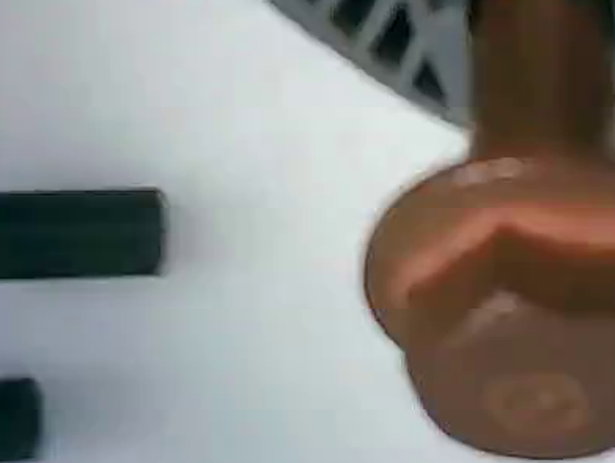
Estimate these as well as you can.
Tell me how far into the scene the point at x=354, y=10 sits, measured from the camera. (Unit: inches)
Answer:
3.5 in
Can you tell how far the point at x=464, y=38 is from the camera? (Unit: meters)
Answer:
0.089 m
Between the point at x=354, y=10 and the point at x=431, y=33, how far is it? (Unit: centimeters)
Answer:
1.0 cm
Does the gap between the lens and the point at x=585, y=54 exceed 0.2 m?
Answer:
No
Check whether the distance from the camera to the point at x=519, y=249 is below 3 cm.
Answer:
No
